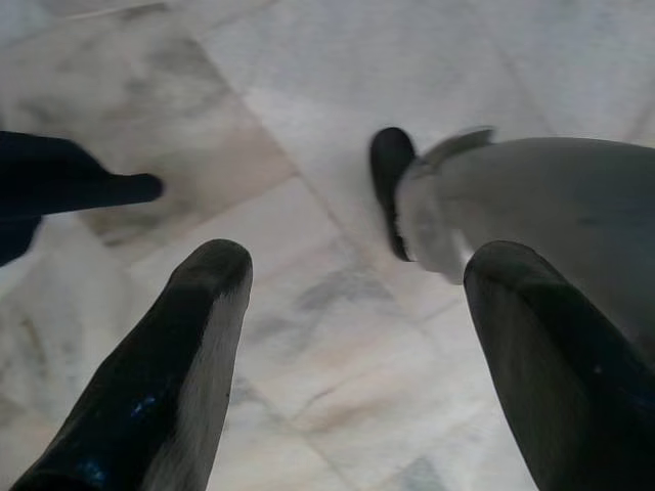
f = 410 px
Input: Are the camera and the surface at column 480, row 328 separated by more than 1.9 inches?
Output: Yes.
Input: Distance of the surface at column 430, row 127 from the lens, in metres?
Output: Approximately 0.574 metres.
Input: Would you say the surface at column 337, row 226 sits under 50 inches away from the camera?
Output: Yes.
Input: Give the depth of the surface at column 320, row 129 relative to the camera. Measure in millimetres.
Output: Approximately 577 millimetres.
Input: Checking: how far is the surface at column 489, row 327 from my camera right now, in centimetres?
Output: Approximately 9.0 centimetres.
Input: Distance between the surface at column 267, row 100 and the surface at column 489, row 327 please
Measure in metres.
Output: Approximately 0.543 metres.
